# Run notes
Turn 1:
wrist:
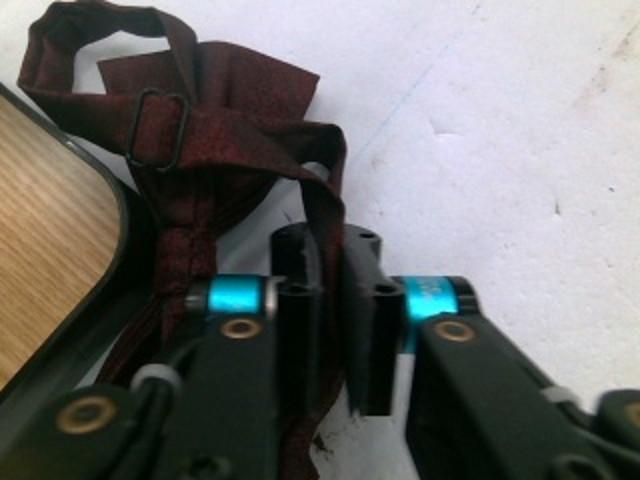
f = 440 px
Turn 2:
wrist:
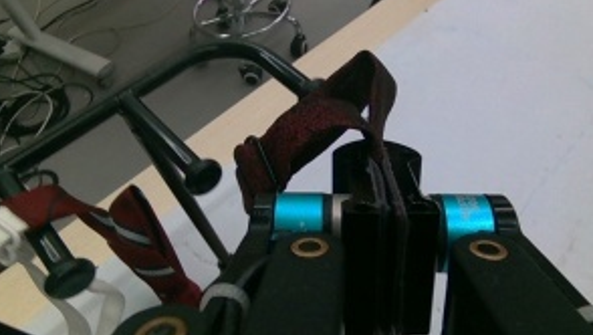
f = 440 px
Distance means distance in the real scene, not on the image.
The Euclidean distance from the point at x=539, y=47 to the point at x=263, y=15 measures 47.5 inches.
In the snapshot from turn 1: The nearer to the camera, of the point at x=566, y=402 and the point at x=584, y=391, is the point at x=566, y=402.
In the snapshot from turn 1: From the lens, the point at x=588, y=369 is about 4.4 inches away.
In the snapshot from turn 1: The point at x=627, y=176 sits 4.8 inches from the camera.
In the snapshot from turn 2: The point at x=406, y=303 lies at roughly 3.4 inches from the camera.
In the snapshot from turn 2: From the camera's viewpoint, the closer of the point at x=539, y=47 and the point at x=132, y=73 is the point at x=539, y=47.
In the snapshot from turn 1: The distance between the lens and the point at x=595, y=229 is 4.7 inches.
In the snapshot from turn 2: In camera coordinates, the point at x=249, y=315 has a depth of 2.3 inches.
